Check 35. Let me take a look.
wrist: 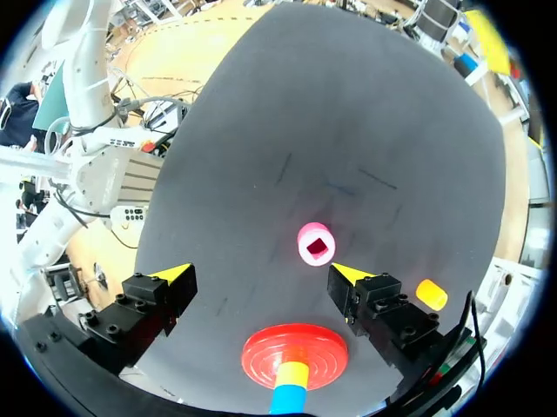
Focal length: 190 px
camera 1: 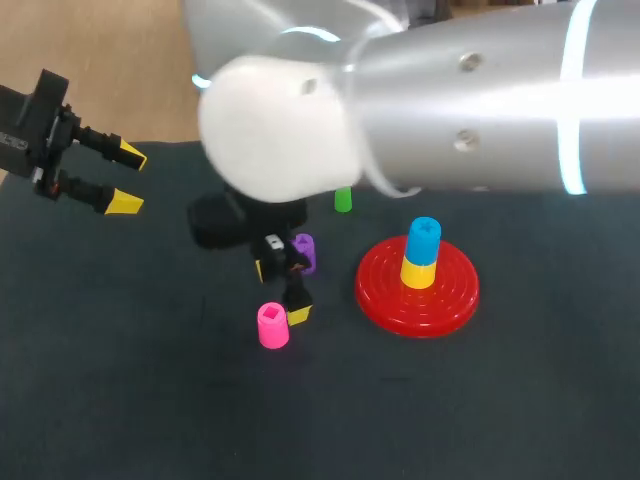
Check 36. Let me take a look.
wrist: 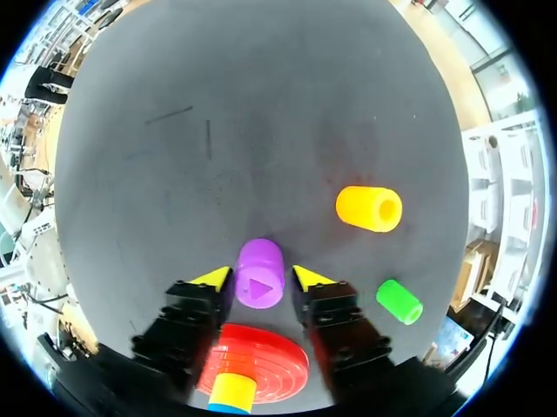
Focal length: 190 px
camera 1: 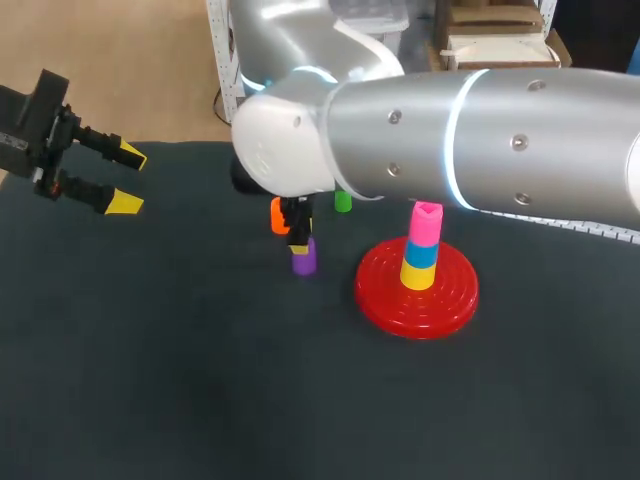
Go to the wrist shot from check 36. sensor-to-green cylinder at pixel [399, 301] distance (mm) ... 115
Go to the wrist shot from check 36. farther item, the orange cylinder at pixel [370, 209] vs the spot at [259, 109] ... spot at [259, 109]
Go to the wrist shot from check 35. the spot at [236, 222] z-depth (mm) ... 233
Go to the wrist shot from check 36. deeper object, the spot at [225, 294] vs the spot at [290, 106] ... spot at [290, 106]
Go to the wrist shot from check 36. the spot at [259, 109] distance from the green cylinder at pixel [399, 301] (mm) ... 208
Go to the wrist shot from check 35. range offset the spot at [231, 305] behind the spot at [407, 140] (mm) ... 52
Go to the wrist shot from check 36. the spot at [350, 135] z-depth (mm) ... 139
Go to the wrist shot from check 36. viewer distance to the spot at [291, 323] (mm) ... 151
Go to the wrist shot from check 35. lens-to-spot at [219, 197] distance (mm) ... 237
